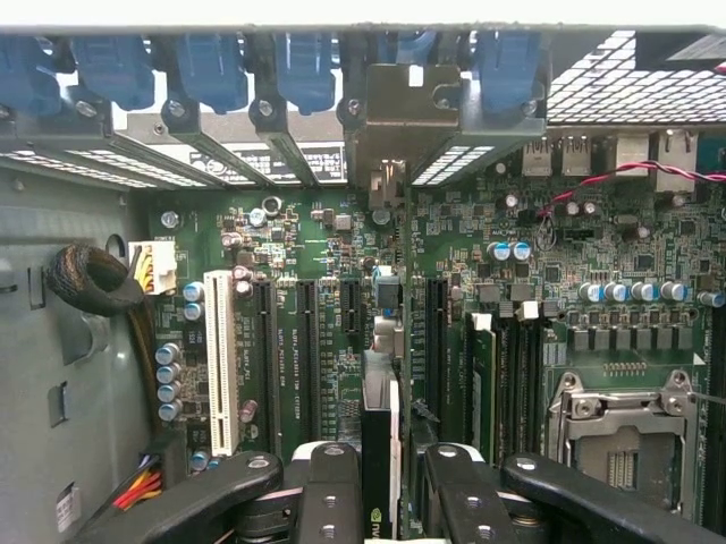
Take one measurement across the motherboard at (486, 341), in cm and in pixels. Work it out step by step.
Real size ~ 27.3 cm
Opposite edges: (156, 358), (711, 330)
Apparent size = sqrt((711 - 156)**2 + (358 - 330)**2) = 556 px
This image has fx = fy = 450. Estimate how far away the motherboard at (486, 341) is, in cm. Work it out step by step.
Distance = focal length * real size / apparent size = 450 * 27.3 / 556 = 22.1 cm
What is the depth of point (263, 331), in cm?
21.4
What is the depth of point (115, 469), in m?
0.190
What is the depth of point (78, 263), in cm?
15.2
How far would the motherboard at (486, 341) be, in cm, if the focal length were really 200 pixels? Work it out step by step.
Distance = focal length * real size / apparent size = 200 * 27.3 / 556 = 9.8 cm
